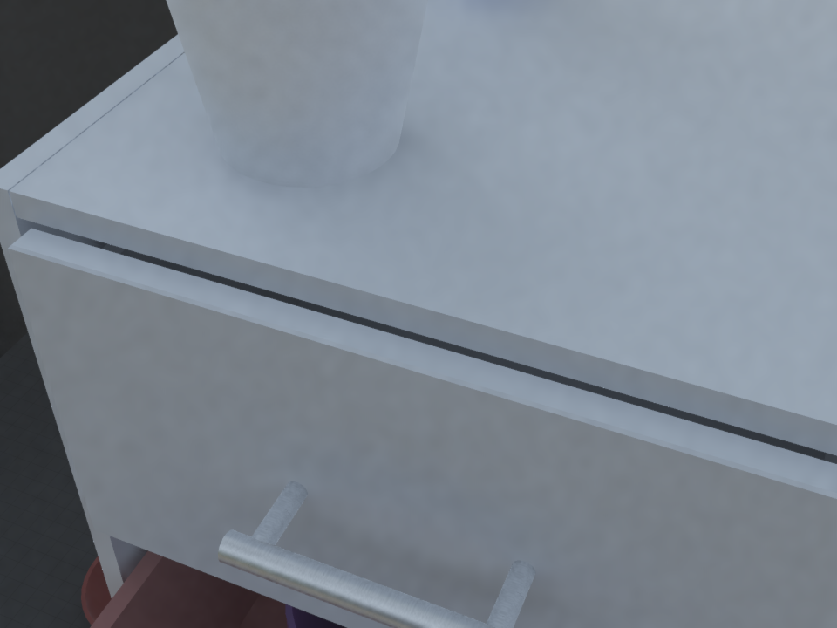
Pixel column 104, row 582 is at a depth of 795 millimeters.
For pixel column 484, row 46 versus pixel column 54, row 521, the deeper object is pixel column 54, row 521.
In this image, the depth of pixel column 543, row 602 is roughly 349 millimeters.
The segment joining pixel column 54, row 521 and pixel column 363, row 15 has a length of 676 millimeters.
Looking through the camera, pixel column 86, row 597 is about 767 millimeters away.
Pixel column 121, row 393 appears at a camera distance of 374 millimeters.
